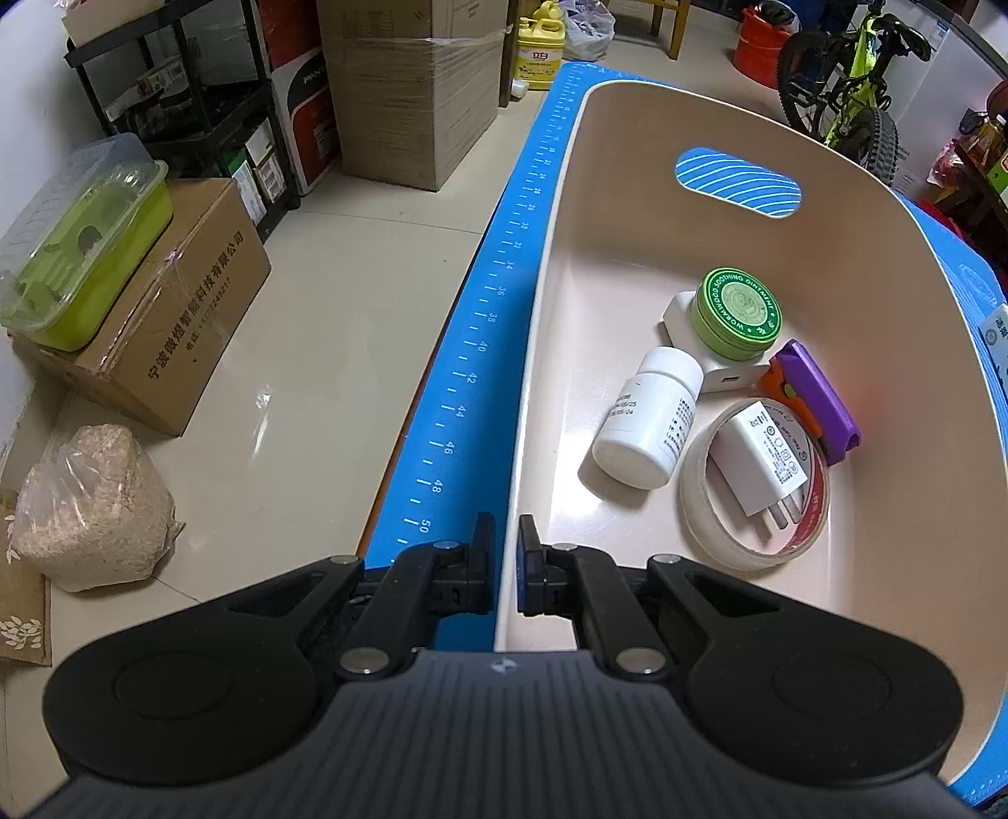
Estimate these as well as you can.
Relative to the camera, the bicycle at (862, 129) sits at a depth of 57.0 cm.
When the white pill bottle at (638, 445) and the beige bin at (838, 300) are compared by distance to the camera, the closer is the white pill bottle.
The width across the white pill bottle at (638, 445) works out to 3.5 cm.
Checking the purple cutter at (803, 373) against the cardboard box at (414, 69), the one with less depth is the purple cutter.
